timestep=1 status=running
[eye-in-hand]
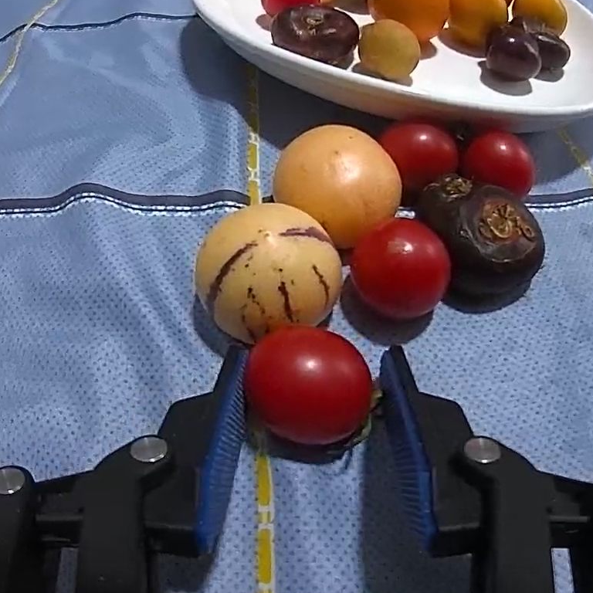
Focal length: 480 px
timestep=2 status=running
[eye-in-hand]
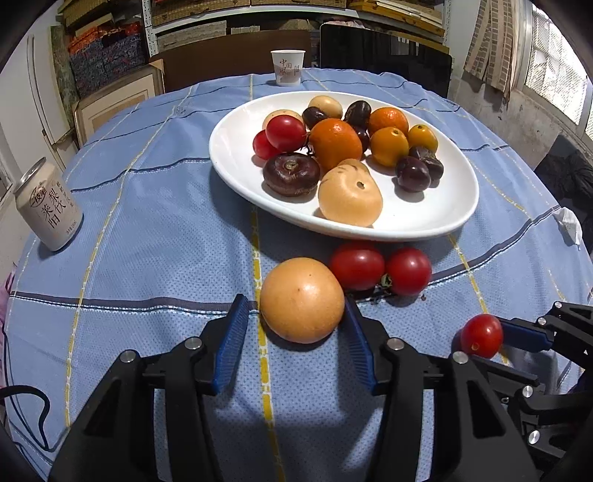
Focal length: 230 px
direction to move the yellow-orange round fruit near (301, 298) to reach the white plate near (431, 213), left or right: right
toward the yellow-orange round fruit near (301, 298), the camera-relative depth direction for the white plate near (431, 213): closer
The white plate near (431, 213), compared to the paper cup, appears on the right side in the image.
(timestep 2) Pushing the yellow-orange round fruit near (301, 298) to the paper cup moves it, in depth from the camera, farther
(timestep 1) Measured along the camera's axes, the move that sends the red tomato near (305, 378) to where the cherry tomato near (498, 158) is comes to 7.0 centimetres right, 6.2 centimetres up and 6.0 centimetres forward.
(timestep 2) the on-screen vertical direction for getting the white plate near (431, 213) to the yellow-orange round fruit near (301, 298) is down
